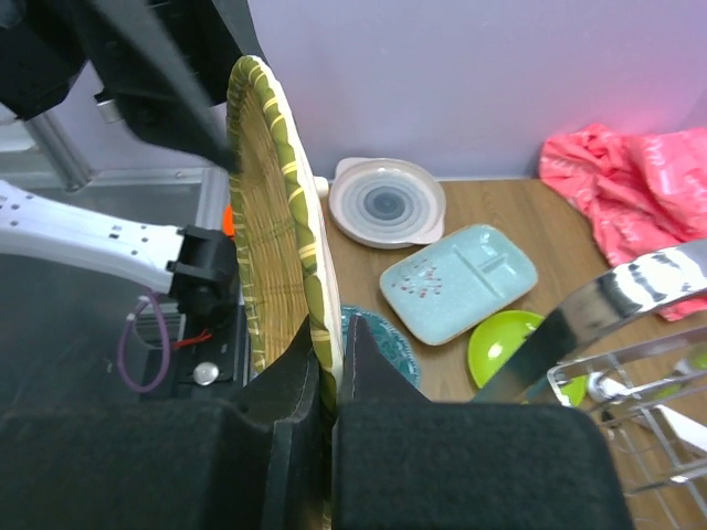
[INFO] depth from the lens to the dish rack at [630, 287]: 15.5 cm
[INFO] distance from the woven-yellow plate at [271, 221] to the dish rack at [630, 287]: 14.4 cm
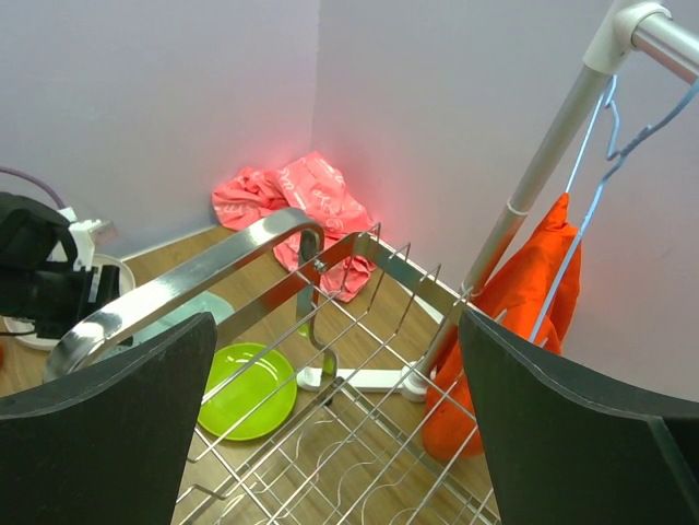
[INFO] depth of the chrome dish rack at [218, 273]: 25.4 cm
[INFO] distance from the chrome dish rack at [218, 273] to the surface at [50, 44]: 51.0 cm
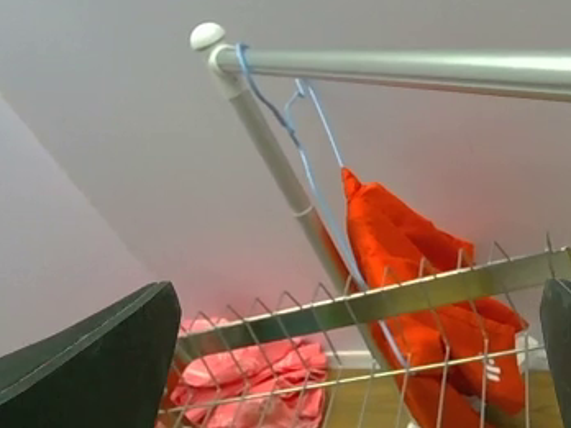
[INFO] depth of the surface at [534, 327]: 79.8 cm
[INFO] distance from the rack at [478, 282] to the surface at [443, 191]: 31.7 cm
